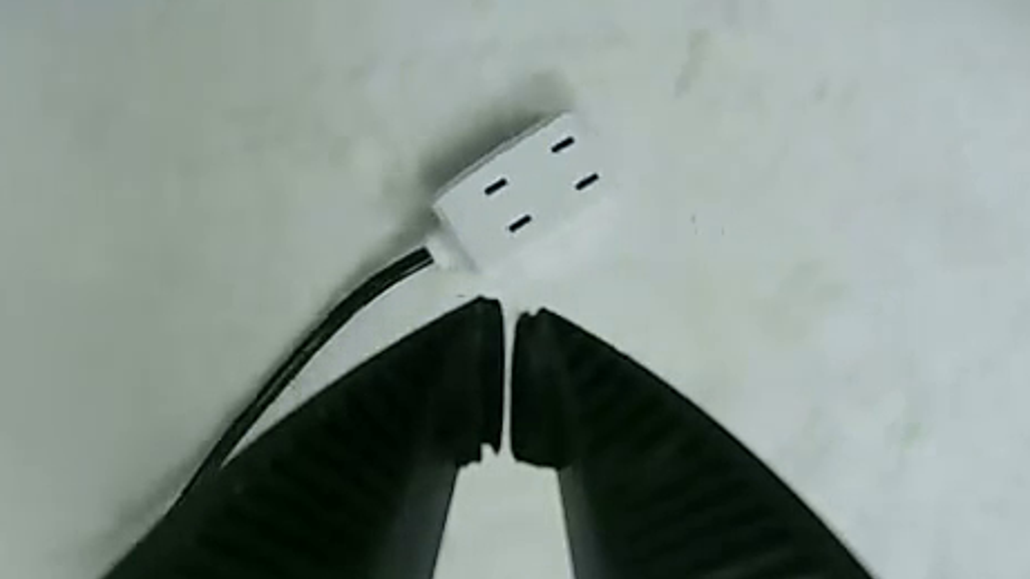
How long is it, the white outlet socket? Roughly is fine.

48mm

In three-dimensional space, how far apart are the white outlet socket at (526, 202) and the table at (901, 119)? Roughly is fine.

112mm

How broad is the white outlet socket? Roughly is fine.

27mm

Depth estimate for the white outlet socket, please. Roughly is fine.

284mm

